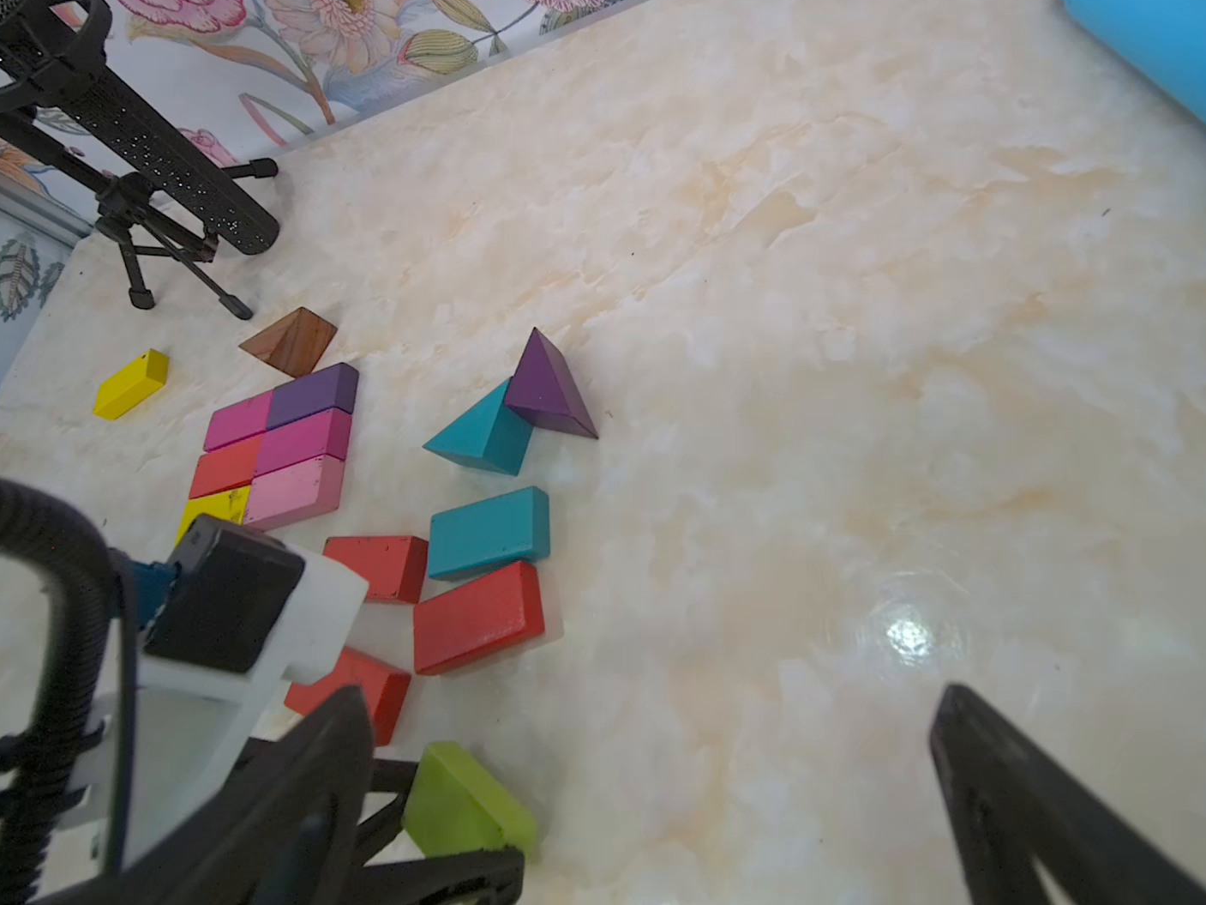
Q1. The microphone vs the building block, which is nearer the lens? Answer in JSON.
A1. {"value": "building block"}

Q2. What does the building block measure across? Use m. Answer in JSON.
A2. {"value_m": 0.033}

Q3. how far is it the microphone @ column 112, row 117 to the building block @ column 488, row 533
Use m. Answer in JSON.
A3. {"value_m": 0.382}

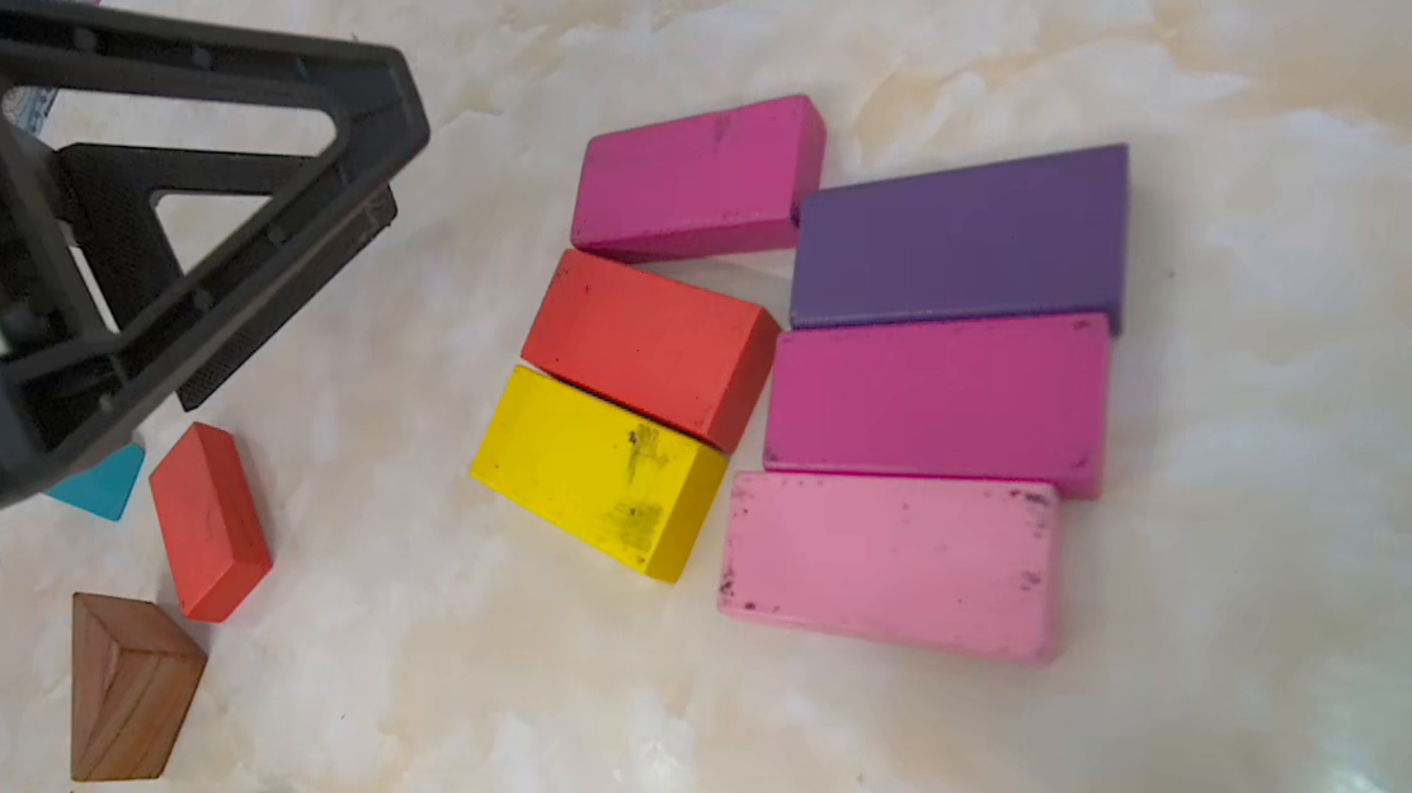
Q4. The skewed magenta brick @ column 697, row 174 vs the brown wooden triangle, which is nearer the lens? Answer in JSON.
A4. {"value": "skewed magenta brick"}

Q5. how far is it the yellow rectangular brick @ column 597, row 472 to the purple rectangular brick @ column 961, row 236
Use m. Answer in JSON.
A5. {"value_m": 0.089}

